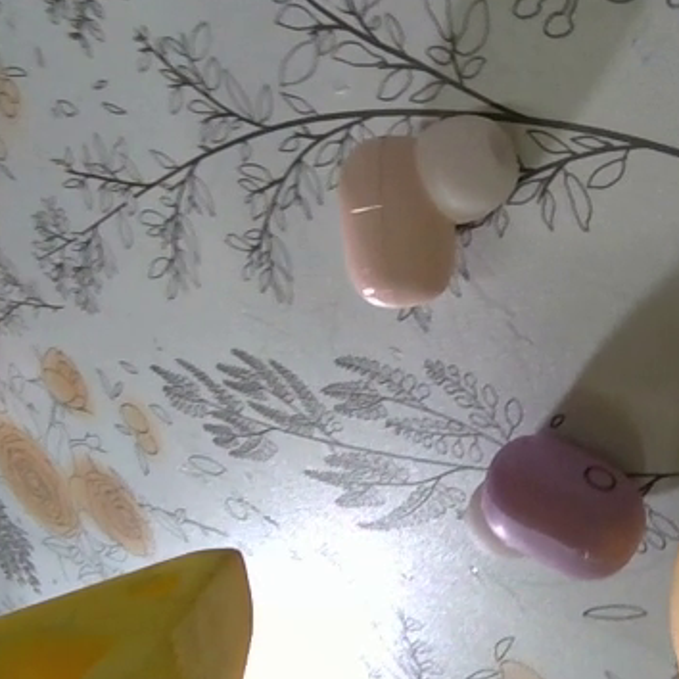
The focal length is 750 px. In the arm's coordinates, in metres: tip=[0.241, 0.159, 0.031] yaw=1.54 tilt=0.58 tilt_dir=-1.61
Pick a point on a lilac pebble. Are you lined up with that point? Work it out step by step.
Lilac pebble: pixel (559, 507)
Spot straight below the gripper: (496, 540)
Offset right in the image ≈ 0.008 m
Offset up in the image ≈ 0.007 m
Image right, in the arm's axes = (cos(yaw), sin(yaw)) = (cos(1.54), sin(1.54)) = (0.031, 1.000)
Image up, in the arm's axes = (-sin(yaw), cos(yaw)) = (-1.000, 0.031)
Move = offset right × image right + offset up × image up = 0.008 × (0.031, 1.000) + 0.007 × (-1.000, 0.031) = (-0.007, 0.008) m
Goal = tip + move = (0.241, 0.159) + (-0.007, 0.008) = (0.234, 0.167) m
Length of the move = √((-0.007)² + 0.008²) = 0.011 m
Lined up (within 0.02 m)? 0.011 < 0.02, so yes
